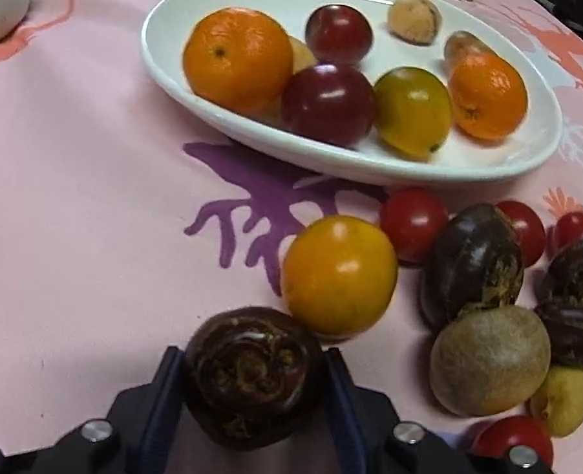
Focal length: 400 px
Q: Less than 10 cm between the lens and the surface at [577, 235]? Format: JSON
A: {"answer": false}
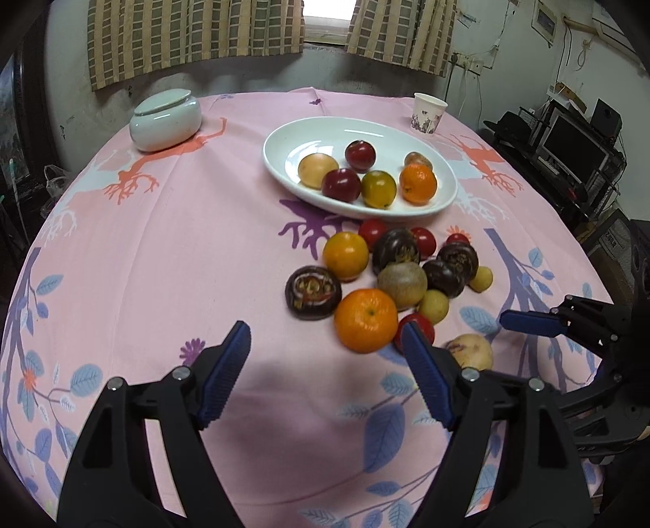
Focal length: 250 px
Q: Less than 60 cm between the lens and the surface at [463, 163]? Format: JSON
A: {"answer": true}
